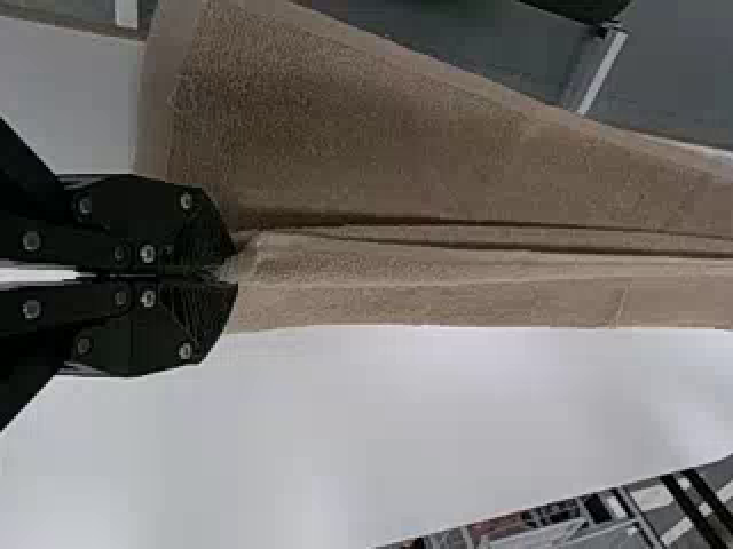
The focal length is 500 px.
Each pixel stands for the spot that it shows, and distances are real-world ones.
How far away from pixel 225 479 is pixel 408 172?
32.2 centimetres

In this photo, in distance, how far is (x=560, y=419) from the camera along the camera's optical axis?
588mm

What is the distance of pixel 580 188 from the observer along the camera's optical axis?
0.341 meters

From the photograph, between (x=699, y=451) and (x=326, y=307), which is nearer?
(x=326, y=307)

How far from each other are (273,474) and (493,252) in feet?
0.981

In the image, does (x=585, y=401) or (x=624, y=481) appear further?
(x=624, y=481)

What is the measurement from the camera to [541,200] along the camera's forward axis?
33.7 cm

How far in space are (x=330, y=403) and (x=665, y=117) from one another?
4.613 feet

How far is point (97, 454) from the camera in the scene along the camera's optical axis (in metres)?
0.371

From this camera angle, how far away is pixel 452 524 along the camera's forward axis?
700 mm

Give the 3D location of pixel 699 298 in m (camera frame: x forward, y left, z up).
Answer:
(0.462, -0.326, -0.024)

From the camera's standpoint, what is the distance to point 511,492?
2.286 feet

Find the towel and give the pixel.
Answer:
(424, 149)

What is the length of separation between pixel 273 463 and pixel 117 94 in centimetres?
33.9

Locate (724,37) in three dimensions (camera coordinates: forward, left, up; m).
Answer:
(1.240, -0.950, 0.630)

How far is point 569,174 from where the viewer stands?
330 millimetres

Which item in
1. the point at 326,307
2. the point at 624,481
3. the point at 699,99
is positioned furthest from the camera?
the point at 699,99

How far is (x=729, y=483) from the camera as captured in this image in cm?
495.6
